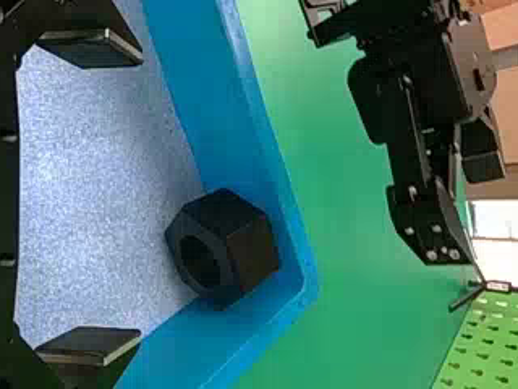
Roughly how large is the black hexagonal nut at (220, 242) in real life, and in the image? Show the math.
Actual size ≈ 8.6 cm
Endpoints: (191, 203), (253, 286)
Apparent size = √((253 - 191)² + (286 - 203)²) = 104 px
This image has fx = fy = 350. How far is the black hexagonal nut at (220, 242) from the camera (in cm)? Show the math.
Distance from the camera = focal length · actual size / apparent size = 350 · 8.6 / 104 = 28.9 cm
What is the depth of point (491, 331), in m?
0.855
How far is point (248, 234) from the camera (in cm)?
27.8
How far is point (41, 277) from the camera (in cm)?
23.9
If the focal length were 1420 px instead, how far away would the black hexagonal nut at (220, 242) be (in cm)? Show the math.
Distance from the camera = focal length · actual size / apparent size = 1420 · 8.6 / 104 = 117.4 cm
